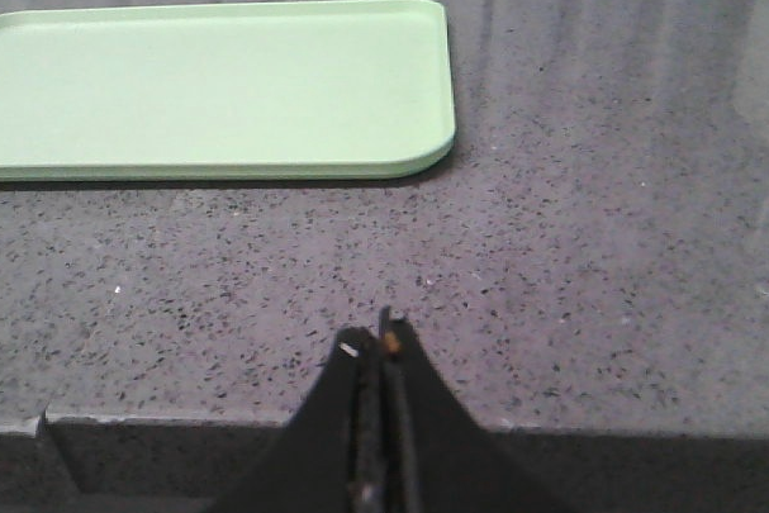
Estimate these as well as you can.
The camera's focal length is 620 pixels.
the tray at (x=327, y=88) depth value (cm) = 38.0
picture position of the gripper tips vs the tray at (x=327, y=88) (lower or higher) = lower
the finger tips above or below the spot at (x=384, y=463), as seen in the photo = above
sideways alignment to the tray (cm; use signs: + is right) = -2.8
